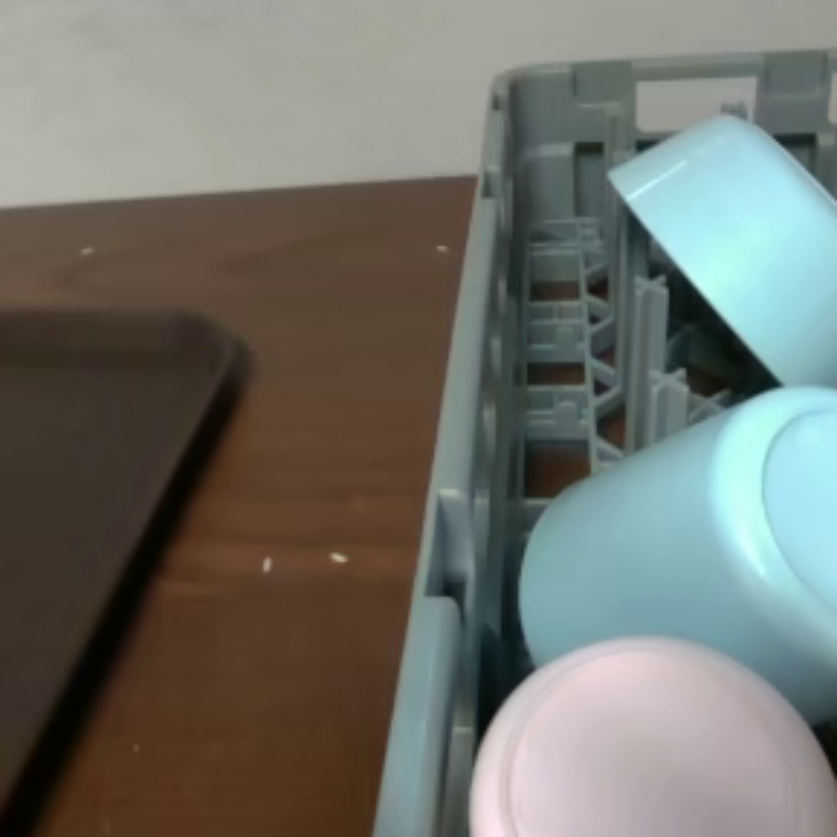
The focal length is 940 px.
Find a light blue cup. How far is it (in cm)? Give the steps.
Pixel: (745, 545)
Edges: (678, 434), (814, 719)
Apparent span = √((814 - 678)² + (719 - 434)²) = 316 px
Physical span ≈ 5.8 cm
Depth = focal length × physical span / apparent span = 940 × 5.8 / 316 = 17.3 cm
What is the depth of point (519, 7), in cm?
56.3
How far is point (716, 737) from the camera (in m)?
0.149
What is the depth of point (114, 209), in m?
0.625
